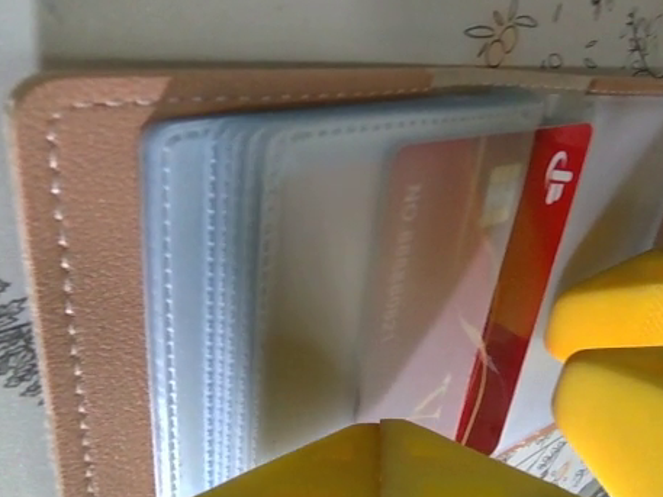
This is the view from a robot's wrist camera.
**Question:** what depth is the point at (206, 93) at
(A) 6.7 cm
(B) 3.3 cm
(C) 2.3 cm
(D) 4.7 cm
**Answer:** (A) 6.7 cm

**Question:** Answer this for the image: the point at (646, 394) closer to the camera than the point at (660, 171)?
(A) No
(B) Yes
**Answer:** (B) Yes

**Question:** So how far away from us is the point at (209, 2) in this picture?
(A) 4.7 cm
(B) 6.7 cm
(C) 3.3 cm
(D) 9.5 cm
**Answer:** (B) 6.7 cm

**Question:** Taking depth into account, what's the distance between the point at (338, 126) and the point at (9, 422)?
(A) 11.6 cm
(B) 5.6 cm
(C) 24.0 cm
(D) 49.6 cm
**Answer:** (B) 5.6 cm

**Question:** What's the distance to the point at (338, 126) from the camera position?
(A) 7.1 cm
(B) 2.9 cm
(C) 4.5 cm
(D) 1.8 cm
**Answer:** (A) 7.1 cm

